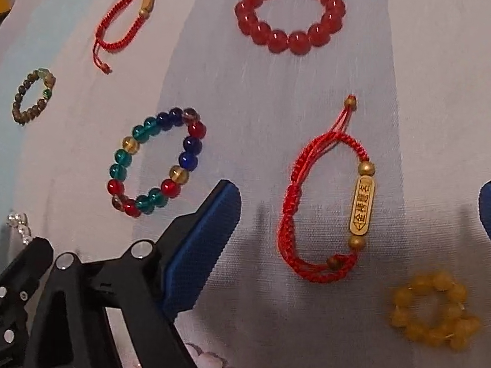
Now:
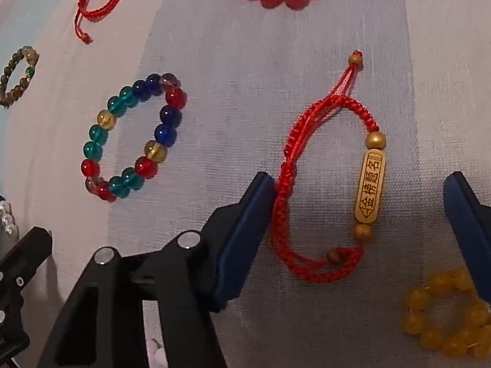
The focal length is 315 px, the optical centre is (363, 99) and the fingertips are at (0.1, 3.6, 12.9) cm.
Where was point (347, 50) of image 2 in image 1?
[343, 93]
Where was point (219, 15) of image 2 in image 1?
[231, 57]
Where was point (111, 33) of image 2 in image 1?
[130, 66]
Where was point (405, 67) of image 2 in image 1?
[391, 107]
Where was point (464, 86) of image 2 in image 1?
[442, 122]
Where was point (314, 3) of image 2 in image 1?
[315, 50]
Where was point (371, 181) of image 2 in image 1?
[363, 201]
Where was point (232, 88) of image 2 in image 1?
[245, 122]
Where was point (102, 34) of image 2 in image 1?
[121, 66]
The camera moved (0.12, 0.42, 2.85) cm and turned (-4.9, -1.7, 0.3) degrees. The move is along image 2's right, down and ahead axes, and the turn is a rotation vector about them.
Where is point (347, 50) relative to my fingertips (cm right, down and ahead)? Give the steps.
Same point in image 1: (343, 93)
Lens distortion: small
Without the rotation = (343, 93) rotated by (4.9, 1.7, -0.3) degrees = (352, 66)
Parallax in y = 66 - 50 = 16 px
Pixels from centre = 66 - 99 = -33 px
Depth = (focal length * move down - pixels from centre * move ahead) / parallax = (315 * 0.42 - (-33) * 2.85) / 16 = (132.3 - (-94.05)) / 16 = 226.35 / 16 = 14.1 cm
Right of the camera = (x - centre x) * depth / focal length = (347 - 363) * 14.1 / 315 = -0.7 cm
Down from the camera = (y - centre y) * depth / focal length = (50 - 99) * 14.1 / 315 = -2.2 cm
From the fingertips = (right, down, depth) - fingertips = (-0.7, -2.2, 14.1) - (0.1, 3.6, 12.9) = (-0.8, -5.8, 1.2) cm
Between the fingers? no
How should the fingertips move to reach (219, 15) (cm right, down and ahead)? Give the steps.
Same point in image 1: (231, 57)
Lens distortion: too large to triangulate
Depth: about 15.3 cm
Right of the camera: about -7.8 cm
Down from the camera: about -4.6 cm
From the fingertips = (right, down, depth) - fingertips = (-7.8, -4.6, 15.3) - (0.1, 3.6, 12.9) = (-7.9, -8.2, 2.4) cm
Between the fingers? no
